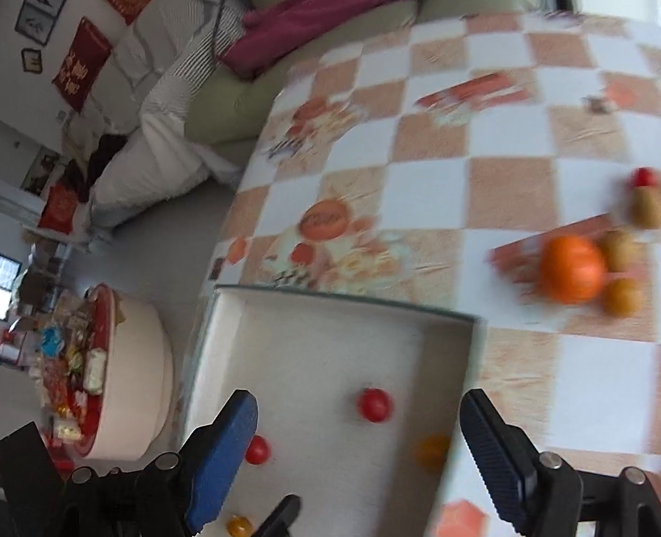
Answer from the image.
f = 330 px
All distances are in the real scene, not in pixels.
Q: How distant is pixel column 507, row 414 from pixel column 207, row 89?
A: about 40.4 inches
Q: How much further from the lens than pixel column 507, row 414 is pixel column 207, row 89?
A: about 26.6 inches
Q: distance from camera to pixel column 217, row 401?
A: about 10.1 inches
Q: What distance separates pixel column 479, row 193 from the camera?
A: about 8.0 inches
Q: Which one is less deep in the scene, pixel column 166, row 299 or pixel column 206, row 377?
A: pixel column 206, row 377
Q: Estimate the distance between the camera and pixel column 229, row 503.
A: about 8.2 inches
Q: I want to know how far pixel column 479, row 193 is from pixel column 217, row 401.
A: about 10.5 inches
